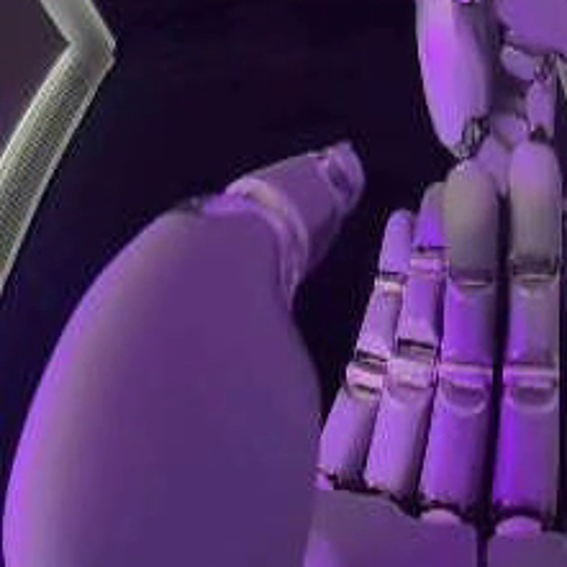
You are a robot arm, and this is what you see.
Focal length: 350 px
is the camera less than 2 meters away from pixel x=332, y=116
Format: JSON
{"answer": true}

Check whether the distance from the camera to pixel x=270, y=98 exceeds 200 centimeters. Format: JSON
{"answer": false}

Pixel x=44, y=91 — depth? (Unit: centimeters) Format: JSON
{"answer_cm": 115.0}

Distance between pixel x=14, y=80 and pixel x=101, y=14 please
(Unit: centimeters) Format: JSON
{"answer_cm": 58.0}

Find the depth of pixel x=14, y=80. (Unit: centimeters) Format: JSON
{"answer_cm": 103.4}

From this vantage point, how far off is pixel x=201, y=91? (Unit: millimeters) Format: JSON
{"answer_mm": 1055}

